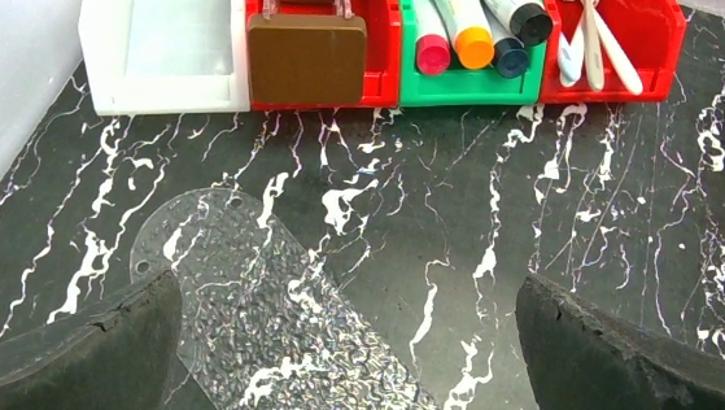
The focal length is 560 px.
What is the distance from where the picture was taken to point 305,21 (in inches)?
14.47

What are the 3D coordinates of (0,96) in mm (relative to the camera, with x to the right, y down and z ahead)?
(-276, -83, 423)

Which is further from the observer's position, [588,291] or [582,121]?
[582,121]

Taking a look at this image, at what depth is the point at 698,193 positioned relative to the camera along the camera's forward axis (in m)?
0.49

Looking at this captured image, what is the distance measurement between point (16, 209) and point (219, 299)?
0.17 metres

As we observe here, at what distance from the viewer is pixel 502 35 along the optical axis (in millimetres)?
456

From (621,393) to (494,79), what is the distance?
40.7 centimetres

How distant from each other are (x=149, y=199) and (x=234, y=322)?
0.12 meters

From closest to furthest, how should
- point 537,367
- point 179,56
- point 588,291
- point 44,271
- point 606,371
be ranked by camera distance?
point 606,371, point 537,367, point 44,271, point 588,291, point 179,56

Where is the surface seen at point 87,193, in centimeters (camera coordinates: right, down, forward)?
(-21.5, -0.9, 43.5)

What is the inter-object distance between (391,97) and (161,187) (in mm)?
198

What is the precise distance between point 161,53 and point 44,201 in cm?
16.3

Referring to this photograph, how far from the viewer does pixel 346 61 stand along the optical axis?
0.39 m

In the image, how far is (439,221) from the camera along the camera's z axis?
45.3 cm

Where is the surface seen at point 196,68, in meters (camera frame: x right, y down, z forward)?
(-0.146, -0.120, 0.494)

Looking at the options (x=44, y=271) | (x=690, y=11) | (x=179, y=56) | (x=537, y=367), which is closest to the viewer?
(x=537, y=367)

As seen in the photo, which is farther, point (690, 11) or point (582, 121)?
point (690, 11)

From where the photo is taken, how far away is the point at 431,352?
1.326ft

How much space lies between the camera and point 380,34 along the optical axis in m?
0.47

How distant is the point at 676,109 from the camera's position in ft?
1.74

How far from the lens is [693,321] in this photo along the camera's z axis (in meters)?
0.43

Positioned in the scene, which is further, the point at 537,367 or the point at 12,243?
the point at 12,243

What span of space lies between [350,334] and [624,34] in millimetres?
381
